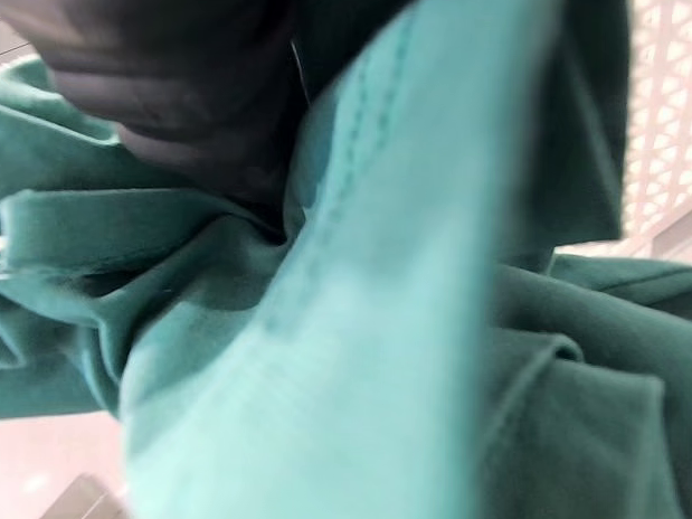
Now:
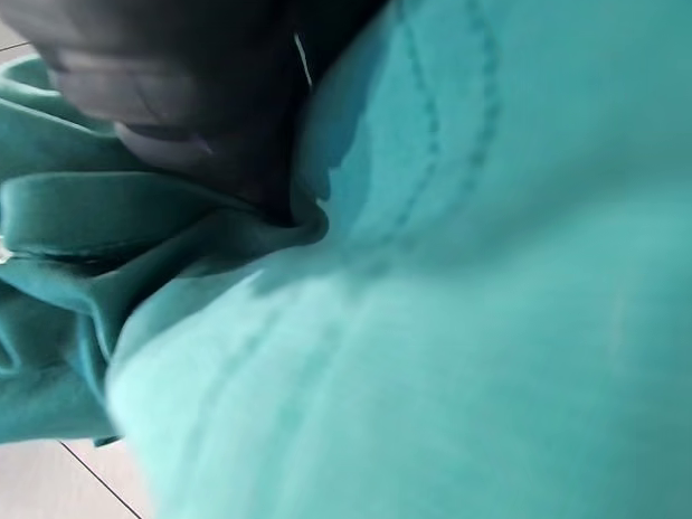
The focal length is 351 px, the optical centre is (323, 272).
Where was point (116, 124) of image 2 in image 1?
on the gripper
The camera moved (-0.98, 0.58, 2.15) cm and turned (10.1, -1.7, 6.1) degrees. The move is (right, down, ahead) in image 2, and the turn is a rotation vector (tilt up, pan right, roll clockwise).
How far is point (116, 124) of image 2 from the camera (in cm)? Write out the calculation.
Same point in image 1: it moves with the camera, so can't triangulate
Estimated depth ≈ 6.9 cm
